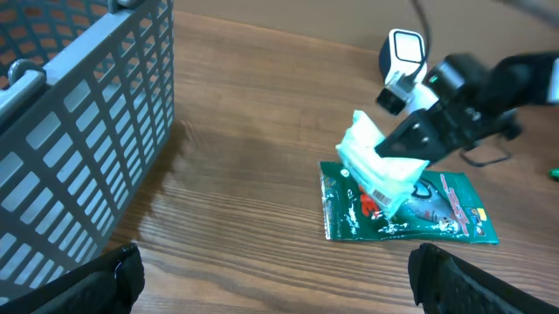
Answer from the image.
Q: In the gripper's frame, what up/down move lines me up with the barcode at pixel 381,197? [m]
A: Go 0.132 meters down.
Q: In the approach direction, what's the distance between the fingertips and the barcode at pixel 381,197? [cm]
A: 23.1 centimeters forward.
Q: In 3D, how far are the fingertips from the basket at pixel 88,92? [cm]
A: 21.8 centimeters from the fingertips.
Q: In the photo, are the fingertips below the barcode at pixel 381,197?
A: Yes.
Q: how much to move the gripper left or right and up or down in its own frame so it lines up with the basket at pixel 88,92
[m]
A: It's 0.153 meters left and 0.020 meters up in the gripper's frame.
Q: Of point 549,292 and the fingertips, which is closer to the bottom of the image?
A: Point 549,292 is closer to the bottom edge than the fingertips.
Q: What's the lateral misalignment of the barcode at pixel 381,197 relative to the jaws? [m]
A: That's 0.129 meters right.
